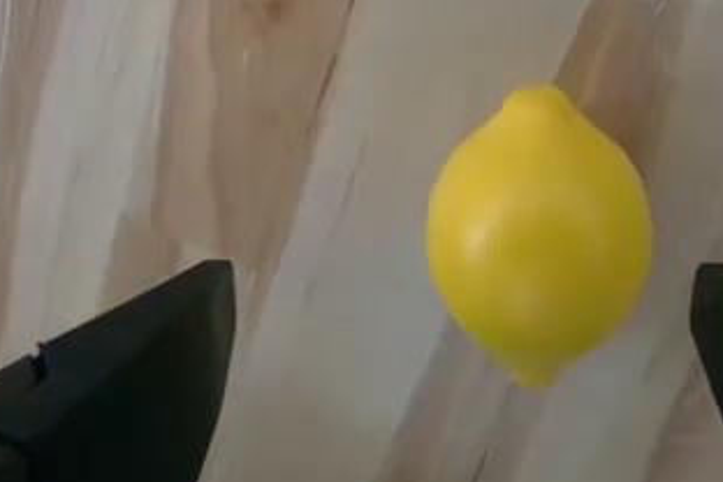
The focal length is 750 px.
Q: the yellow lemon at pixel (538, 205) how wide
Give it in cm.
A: roughly 4.5 cm
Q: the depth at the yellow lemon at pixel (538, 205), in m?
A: I'd say 0.136 m.
